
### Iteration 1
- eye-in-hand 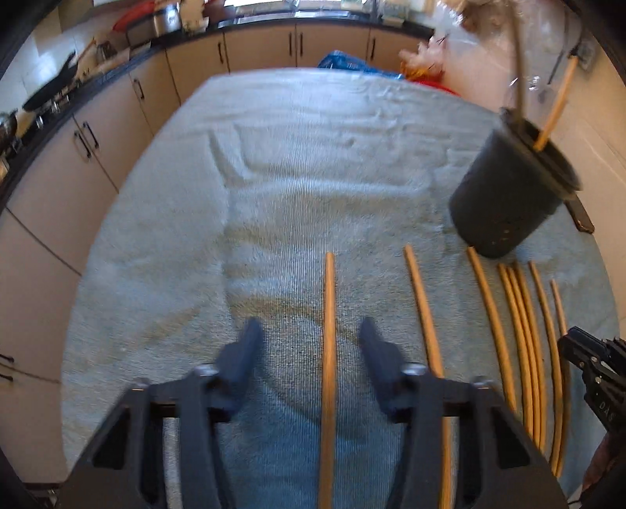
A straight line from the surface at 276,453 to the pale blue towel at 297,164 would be 0.209 meters long.
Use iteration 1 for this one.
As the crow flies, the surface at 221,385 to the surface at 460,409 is 0.087 meters.

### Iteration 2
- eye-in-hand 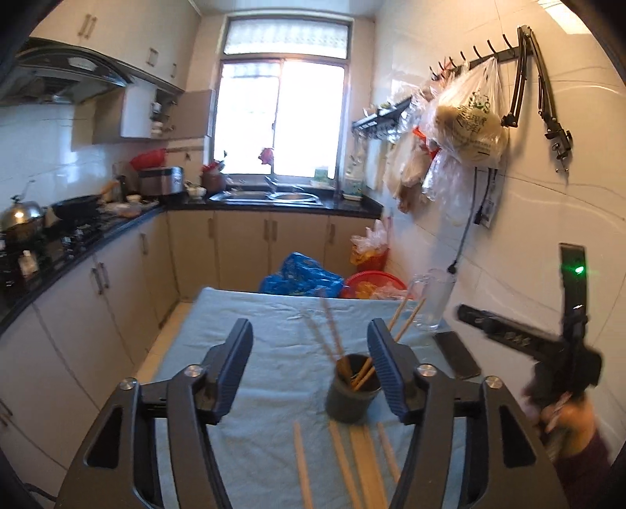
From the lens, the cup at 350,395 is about 0.293 meters away.

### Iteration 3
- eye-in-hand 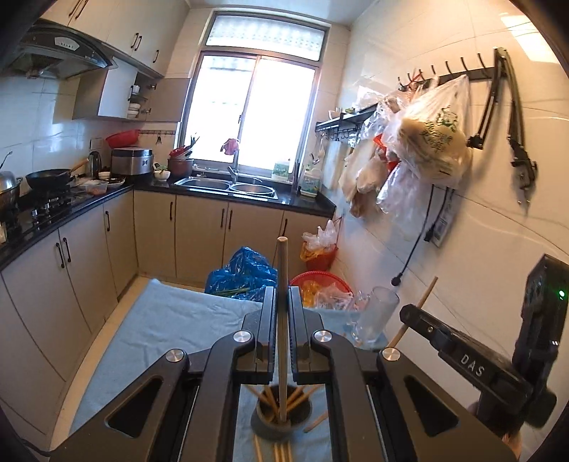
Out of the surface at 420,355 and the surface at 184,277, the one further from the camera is the surface at 184,277.
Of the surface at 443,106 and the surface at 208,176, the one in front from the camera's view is the surface at 443,106.
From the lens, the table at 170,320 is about 0.453 meters away.
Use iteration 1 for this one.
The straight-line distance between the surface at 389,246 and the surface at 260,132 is 0.173 meters.
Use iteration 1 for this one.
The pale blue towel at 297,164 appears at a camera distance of 0.196 meters.
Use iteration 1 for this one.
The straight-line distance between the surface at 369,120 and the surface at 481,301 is 0.225 meters.
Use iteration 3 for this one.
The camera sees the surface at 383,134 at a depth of 0.534 meters.
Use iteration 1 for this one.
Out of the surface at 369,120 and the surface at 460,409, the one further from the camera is the surface at 369,120.
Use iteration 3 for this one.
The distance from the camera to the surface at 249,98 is 1.654 meters.
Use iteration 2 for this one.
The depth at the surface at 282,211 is 1.463 meters.
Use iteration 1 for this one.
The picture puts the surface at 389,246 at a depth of 0.158 meters.
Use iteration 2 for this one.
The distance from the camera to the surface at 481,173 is 0.588 meters.
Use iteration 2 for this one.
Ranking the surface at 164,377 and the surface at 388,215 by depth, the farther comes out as the surface at 388,215.
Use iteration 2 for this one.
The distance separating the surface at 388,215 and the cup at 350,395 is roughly 1.255 meters.
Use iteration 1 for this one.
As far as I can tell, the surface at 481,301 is 0.139 meters from the camera.
